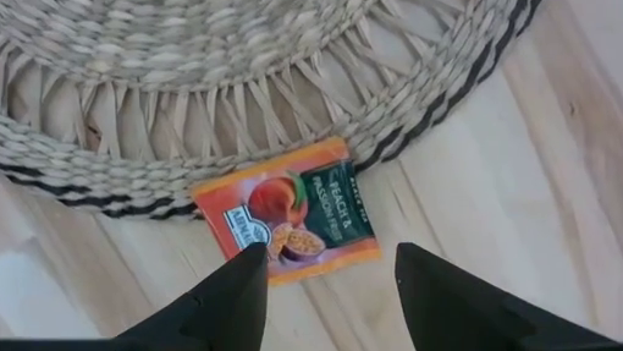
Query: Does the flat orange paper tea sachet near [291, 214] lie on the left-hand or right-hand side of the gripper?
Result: Going by the photo, left.
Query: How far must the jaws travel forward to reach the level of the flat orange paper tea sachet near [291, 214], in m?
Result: 0.075 m.
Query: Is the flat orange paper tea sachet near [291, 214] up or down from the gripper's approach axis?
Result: Move the gripper down.
